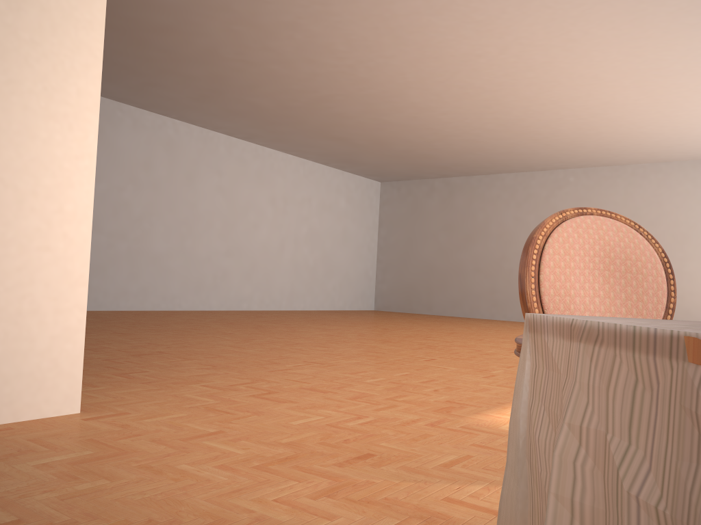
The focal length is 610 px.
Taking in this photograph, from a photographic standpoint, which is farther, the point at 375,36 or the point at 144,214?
the point at 144,214

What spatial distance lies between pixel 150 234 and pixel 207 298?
6.62 feet

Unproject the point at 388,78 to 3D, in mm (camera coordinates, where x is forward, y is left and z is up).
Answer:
(9558, -598, 3011)

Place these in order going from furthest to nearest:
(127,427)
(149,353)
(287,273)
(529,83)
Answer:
(287,273) > (529,83) > (149,353) > (127,427)

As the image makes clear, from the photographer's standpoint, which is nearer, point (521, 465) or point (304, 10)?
point (521, 465)

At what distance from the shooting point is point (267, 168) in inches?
587

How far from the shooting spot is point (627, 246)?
1450 millimetres

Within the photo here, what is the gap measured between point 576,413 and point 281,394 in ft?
10.7

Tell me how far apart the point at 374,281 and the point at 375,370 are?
1367cm

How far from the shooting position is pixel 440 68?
9.00m

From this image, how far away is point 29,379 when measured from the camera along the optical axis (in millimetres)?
2830

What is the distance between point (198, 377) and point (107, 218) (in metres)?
8.16

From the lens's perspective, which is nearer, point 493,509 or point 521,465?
point 521,465

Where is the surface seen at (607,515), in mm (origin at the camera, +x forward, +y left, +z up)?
(664, -281, -268)

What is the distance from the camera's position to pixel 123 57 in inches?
362

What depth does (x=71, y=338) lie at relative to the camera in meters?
2.99

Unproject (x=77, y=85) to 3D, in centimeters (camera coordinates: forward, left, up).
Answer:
(298, 134, 90)

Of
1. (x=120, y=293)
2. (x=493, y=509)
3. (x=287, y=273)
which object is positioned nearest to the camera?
(x=493, y=509)

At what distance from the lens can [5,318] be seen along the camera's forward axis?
108 inches

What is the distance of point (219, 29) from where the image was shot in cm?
799

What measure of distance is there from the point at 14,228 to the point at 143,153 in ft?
32.5

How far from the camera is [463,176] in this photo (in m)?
17.2

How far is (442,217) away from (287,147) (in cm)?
529
